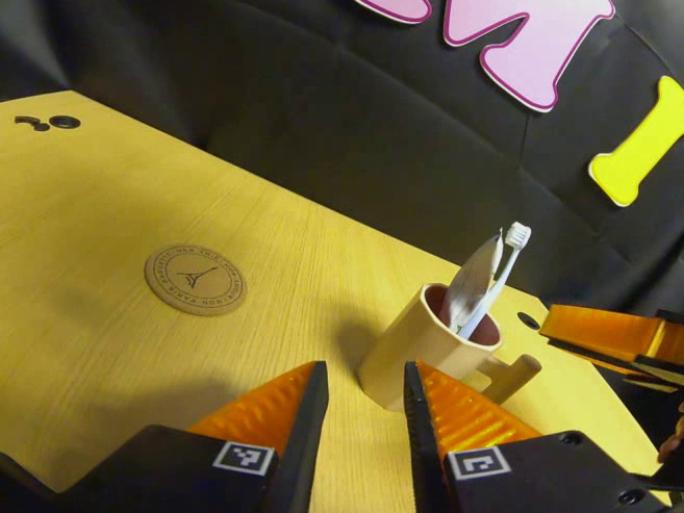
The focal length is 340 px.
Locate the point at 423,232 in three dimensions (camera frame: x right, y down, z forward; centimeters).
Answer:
(14.1, -4.6, 56.4)

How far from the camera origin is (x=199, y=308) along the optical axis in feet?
0.819

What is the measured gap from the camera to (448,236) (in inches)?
22.32

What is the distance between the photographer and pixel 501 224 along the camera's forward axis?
53.8cm

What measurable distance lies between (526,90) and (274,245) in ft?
1.397

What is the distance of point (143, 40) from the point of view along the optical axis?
332 mm

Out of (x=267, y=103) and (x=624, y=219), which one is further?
(x=624, y=219)

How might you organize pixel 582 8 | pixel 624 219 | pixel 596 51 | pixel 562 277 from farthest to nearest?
pixel 562 277 > pixel 624 219 > pixel 596 51 > pixel 582 8

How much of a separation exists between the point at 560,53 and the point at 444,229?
15.37 inches

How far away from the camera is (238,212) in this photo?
403mm

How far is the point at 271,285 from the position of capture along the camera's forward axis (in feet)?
1.048

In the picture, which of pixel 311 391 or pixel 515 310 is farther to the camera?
pixel 515 310

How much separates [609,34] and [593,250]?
492 millimetres

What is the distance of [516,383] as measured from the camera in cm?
21.8

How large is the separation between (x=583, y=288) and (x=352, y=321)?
63.7 cm

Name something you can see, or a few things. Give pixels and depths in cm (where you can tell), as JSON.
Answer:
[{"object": "toothbrush", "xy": [500, 274]}, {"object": "cup", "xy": [427, 341], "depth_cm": 22.3}, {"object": "desk", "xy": [51, 252]}]

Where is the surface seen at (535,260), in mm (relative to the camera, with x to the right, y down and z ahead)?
(387, 19, 590)

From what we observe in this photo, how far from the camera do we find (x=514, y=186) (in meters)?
0.482
